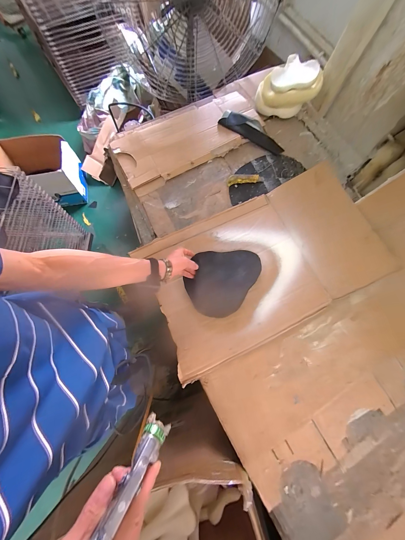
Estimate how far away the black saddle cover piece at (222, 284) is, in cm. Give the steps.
Endpoints: (183, 279), (257, 279)
True span ~ 25.3 cm
Span in pixels = 257 - 183 = 74 px
Focal length ~ 200 px
Depth = focal length * true span / span in pixels = 200 * 25.3 / 74 = 68.4 cm
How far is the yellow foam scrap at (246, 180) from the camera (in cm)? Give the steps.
Endpoints: (226, 183), (262, 178)
True span ~ 13.9 cm
Span in pixels = sqrt((262 - 226)**2 + (183 - 178)**2) = 36 px
Depth = focal length * true span / span in pixels = 200 * 13.9 / 36 = 77.2 cm
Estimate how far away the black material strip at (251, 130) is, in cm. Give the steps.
Endpoints: (222, 115), (283, 150)
True span ~ 28.8 cm
Span in pixels = sqrt((283 - 222)**2 + (150 - 115)**2) = 70 px
Depth = focal length * true span / span in pixels = 200 * 28.8 / 70 = 82.3 cm
